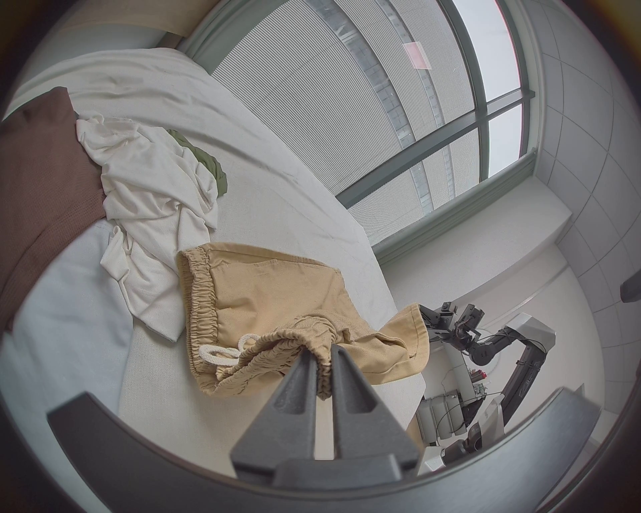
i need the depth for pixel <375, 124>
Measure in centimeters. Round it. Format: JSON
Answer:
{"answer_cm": 103}
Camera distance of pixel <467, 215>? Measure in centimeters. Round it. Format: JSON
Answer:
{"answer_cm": 164}
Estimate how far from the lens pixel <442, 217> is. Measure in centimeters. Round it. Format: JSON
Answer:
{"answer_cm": 161}
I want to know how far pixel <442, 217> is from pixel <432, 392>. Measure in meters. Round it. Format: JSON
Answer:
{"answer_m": 2.27}
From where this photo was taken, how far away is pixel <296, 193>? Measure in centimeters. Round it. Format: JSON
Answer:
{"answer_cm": 63}
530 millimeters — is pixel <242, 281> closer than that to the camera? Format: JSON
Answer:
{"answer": true}
